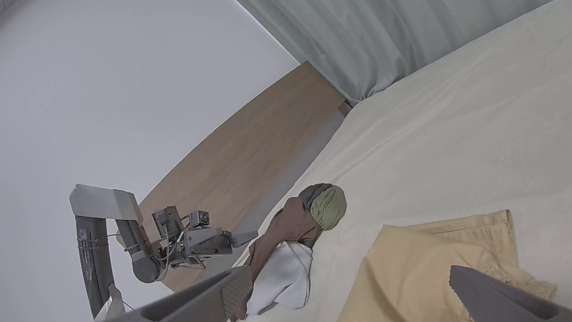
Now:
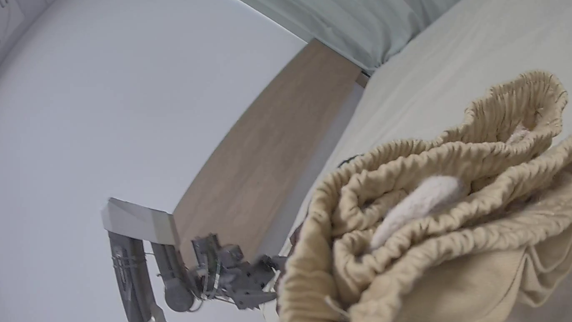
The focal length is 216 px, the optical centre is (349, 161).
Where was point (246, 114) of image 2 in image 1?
[228, 122]
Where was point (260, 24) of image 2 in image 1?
[259, 36]
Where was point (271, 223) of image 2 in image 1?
[233, 230]
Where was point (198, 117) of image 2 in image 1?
[182, 115]
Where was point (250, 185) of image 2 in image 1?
[220, 191]
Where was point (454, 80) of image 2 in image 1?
[416, 135]
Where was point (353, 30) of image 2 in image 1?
[345, 62]
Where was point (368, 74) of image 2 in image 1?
[350, 104]
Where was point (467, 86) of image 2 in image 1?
[424, 144]
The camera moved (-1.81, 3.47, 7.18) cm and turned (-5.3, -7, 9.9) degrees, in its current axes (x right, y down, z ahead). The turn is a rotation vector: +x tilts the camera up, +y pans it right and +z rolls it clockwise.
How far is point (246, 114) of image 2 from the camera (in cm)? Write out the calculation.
Match in image 1: (228, 122)
Lens distortion: too large to triangulate
Depth ≈ 101.1 cm
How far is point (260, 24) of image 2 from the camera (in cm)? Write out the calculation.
Match in image 1: (259, 36)
Lens distortion: too large to triangulate
Depth ≈ 121.6 cm
